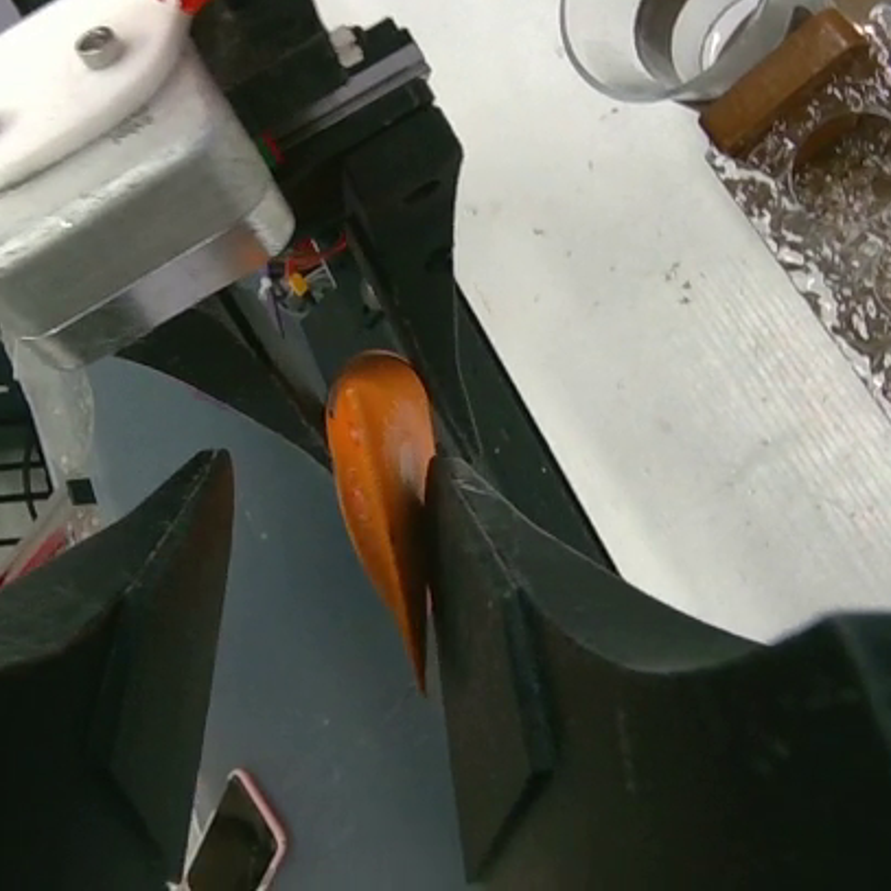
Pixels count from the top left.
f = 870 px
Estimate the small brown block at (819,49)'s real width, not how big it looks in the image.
0.020 metres.
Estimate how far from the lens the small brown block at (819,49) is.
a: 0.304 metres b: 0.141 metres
a
